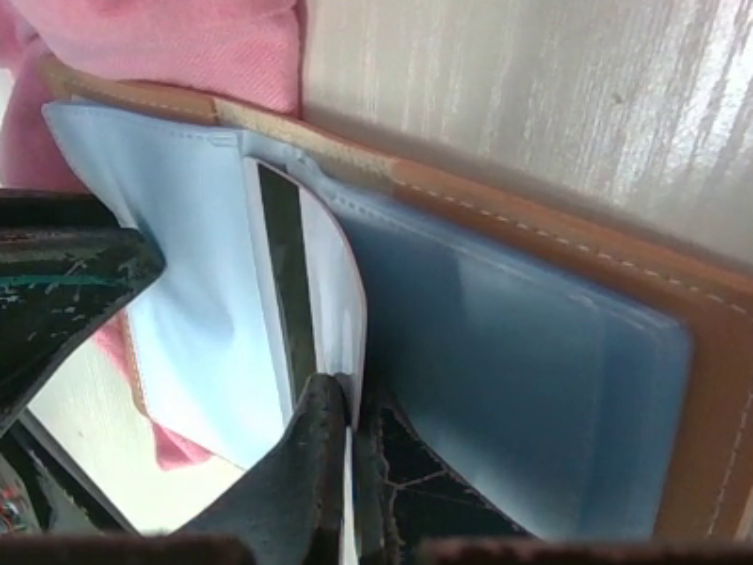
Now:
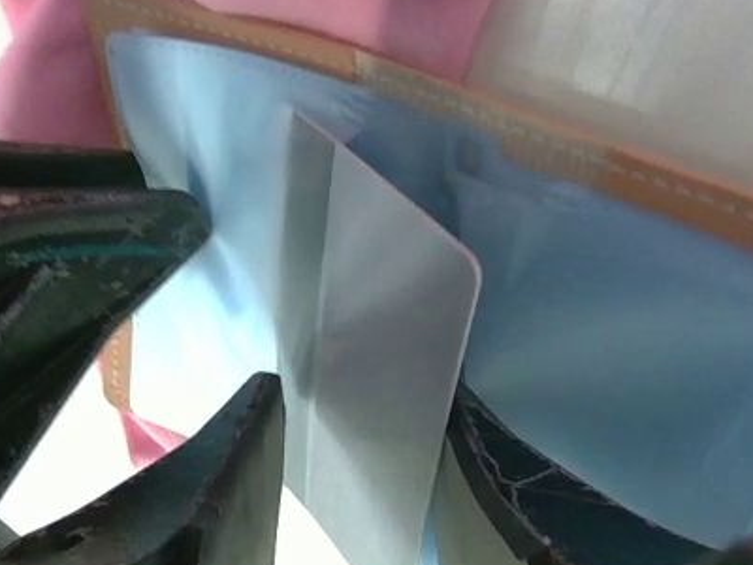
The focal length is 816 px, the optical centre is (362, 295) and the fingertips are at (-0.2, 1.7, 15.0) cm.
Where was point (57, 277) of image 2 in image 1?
[6, 301]
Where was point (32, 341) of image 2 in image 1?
out of view
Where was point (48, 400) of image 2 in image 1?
[6, 404]
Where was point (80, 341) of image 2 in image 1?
[38, 356]
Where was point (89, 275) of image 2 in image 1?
[39, 300]
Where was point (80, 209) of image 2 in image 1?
[16, 245]
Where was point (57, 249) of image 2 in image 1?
[3, 278]
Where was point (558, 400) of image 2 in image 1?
[444, 400]
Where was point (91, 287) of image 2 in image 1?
[43, 310]
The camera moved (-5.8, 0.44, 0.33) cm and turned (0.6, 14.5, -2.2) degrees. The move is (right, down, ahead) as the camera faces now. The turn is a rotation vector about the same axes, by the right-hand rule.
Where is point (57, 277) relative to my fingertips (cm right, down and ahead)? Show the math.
Match in image 1: (6, 301)
Lens distortion: small
Without the rotation = (6, 301) rotated by (-0.6, -14.5, 2.2) degrees = (-277, 291)
Disparity in x = -277 - 57 = -334 px
Pixels from centre = -277 - 362 = -639 px
Depth = (focal length · move right - pixels from centre · move ahead) / disparity = (816 · (-5.8) - (-639) · 0.33) / (-334) = (-4732.8 - (-210.87)) / (-334) = -4521.93 / (-334) = 13.5 cm
Right of the camera = (x - centre x) · depth / focal length = (57 - 362) · 13.5 / 816 = -5.0 cm
Down from the camera = (y - centre y) · depth / focal length = (277 - 295) · 13.5 / 816 = -0.3 cm
Offset = (right, down, depth) - fingertips = (-5.0, -0.3, 13.5) - (-0.2, 1.7, 15.0) = (-4.8, -2.0, -1.5) cm
Would closing now pinch that exact spot? no
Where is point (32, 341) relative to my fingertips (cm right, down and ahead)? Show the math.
Match in image 1: out of view, so can't triangulate
Depth ≈ 14.2 cm
Right of the camera = (x - centre x) · depth / focal length = (32 - 362) · 14.2 / 816 = -5.7 cm
Down from the camera = (y - centre y) · depth / focal length = (341 - 295) · 14.2 / 816 = 0.8 cm
Offset = (right, down, depth) - fingertips = (-5.7, 0.8, 14.2) - (-0.2, 1.7, 15.0) = (-5.5, -0.9, -0.8) cm
Would closing now pinch that exact spot? no
